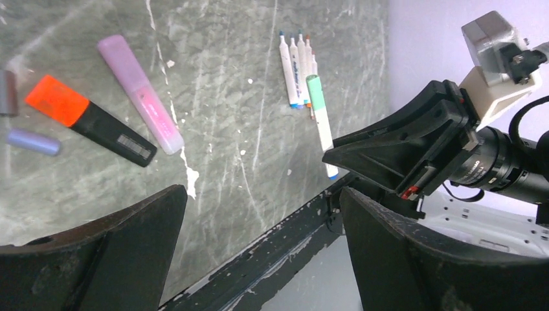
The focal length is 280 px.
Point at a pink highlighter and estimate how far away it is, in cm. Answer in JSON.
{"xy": [113, 46], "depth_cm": 23.2}
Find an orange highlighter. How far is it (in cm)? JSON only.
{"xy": [56, 100], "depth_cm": 21.0}
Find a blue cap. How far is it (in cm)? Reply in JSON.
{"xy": [25, 139], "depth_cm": 20.4}
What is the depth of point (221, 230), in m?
0.365
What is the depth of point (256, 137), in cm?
39.1
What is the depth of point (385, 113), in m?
0.721
